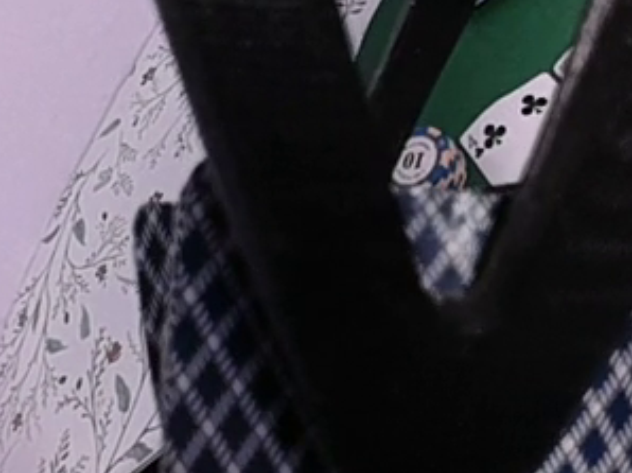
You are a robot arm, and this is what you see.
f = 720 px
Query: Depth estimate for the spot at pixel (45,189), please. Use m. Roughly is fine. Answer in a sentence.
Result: The range from the camera to the spot at pixel (45,189) is 0.62m.
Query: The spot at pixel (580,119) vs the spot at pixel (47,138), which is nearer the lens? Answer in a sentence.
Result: The nearer to the camera, of the spot at pixel (580,119) and the spot at pixel (47,138), is the spot at pixel (580,119).
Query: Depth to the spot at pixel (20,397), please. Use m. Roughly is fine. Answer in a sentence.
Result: Along the camera's viewing axis, the spot at pixel (20,397) is 0.55m out.
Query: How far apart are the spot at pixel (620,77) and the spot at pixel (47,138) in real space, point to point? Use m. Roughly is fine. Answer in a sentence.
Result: The distance separating the spot at pixel (620,77) and the spot at pixel (47,138) is roughly 0.63m.
